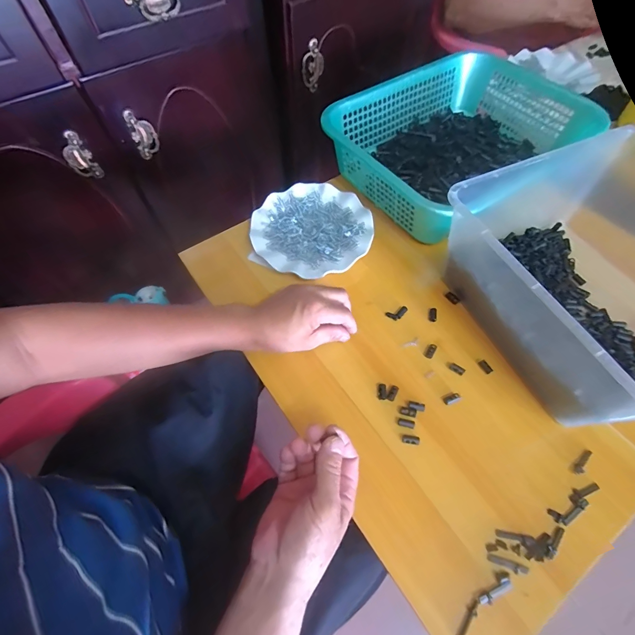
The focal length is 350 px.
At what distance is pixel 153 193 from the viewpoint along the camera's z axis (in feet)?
2.489

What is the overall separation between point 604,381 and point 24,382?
0.545 meters

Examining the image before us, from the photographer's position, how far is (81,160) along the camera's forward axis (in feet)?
1.997

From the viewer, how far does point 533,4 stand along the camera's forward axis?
2.595 ft

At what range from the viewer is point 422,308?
48.6cm

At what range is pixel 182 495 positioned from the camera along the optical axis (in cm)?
43.1

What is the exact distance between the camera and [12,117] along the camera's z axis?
0.517m

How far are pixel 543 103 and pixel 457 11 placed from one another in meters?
0.444

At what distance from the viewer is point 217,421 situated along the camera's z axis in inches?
19.69

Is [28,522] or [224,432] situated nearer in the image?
[28,522]

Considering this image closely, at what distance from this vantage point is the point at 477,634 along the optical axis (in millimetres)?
309

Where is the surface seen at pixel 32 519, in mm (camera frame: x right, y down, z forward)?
(-222, 157, 272)

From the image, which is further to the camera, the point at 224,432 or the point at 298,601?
the point at 224,432

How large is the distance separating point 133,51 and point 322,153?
0.420 metres

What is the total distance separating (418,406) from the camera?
0.410 m

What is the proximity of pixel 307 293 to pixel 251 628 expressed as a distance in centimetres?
30.4

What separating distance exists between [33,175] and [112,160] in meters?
0.136

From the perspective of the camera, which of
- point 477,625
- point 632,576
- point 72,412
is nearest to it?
point 477,625

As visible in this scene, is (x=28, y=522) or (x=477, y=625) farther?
(x=477, y=625)

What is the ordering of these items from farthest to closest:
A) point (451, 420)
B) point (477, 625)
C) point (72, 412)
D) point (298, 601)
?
point (72, 412), point (451, 420), point (477, 625), point (298, 601)

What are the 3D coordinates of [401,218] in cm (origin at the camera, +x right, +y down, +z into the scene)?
(12.9, -15.1, 53.3)

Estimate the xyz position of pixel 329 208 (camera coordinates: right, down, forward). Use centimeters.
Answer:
(1.9, -17.6, 56.5)

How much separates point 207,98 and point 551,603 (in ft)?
2.849
